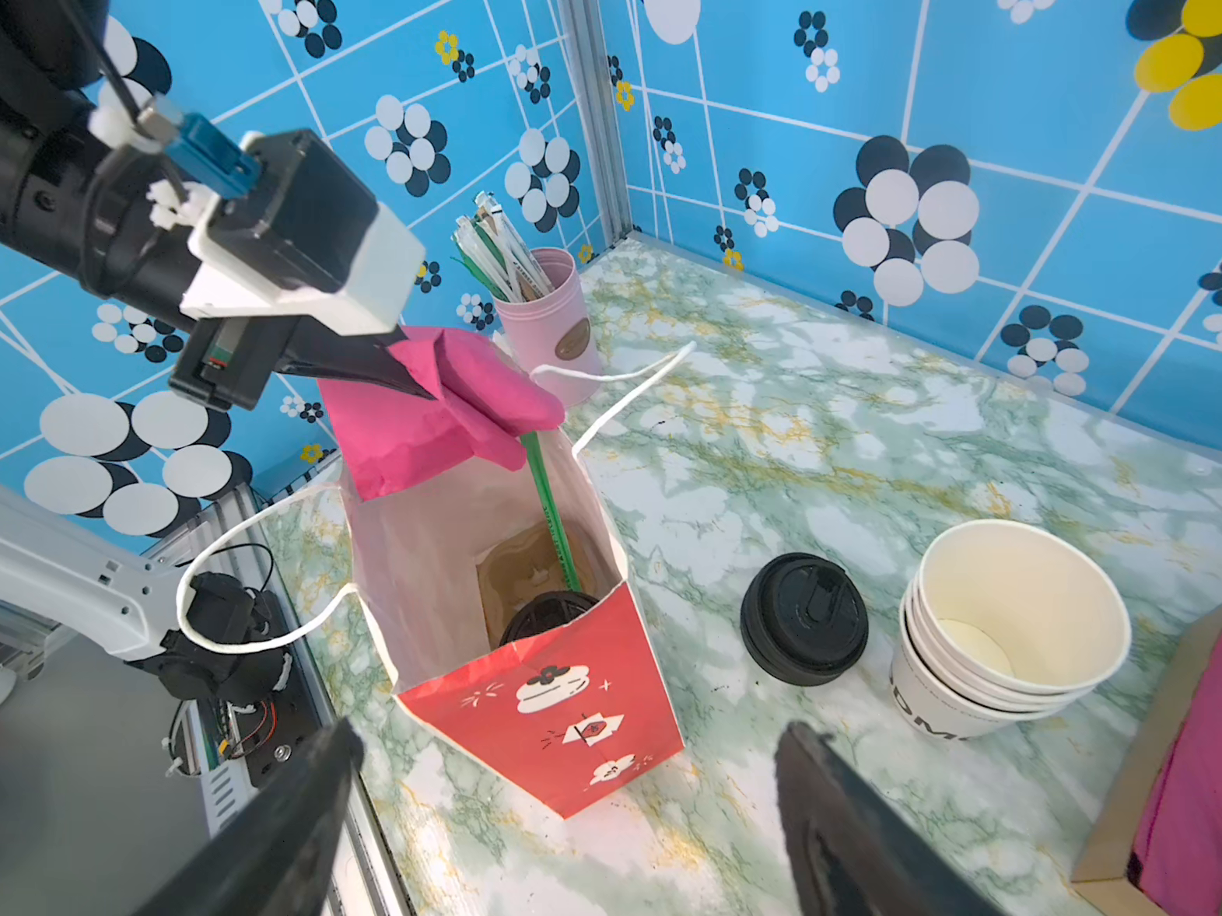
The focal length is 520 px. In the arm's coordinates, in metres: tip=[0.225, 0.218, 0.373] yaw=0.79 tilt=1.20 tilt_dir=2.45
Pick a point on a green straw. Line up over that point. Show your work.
Green straw: pixel (547, 500)
Going straight down, the gripper lands at: (673, 894)
Gap right in the image: about -0.056 m
Gap up in the image: about 0.224 m
Image right, in the arm's axes = (cos(yaw), sin(yaw)) = (cos(0.79), sin(0.79)) = (0.704, 0.710)
Image up, in the arm's axes = (-sin(yaw), cos(yaw)) = (-0.710, 0.704)
Move = gap right * image right + gap up * image up = -0.056 * (0.704, 0.710) + 0.224 * (-0.710, 0.704) = (-0.198, 0.118) m
New position = tip + move = (0.225, 0.218) + (-0.198, 0.118) = (0.027, 0.336) m
Distance to move = sqrt((-0.198)^2 + 0.118^2) = 0.230 m
Lined up before moving (within 0.02 m)? 0.230 >= 0.02, so no
